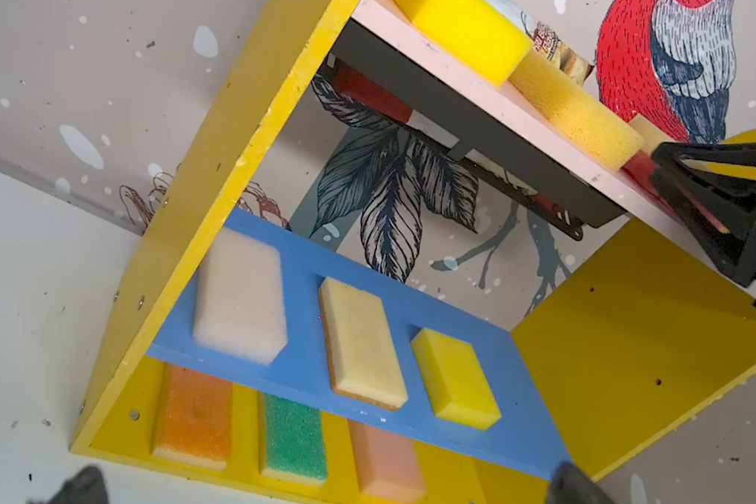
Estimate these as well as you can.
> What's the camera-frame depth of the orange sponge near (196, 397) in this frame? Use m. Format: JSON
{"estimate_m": 0.483}
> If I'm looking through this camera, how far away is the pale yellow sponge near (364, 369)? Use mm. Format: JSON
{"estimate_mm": 440}
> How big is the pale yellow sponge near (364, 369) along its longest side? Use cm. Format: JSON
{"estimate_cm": 11.6}
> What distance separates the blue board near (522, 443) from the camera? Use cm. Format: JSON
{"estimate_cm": 53.4}
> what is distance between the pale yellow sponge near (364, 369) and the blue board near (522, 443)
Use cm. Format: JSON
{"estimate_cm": 22.6}
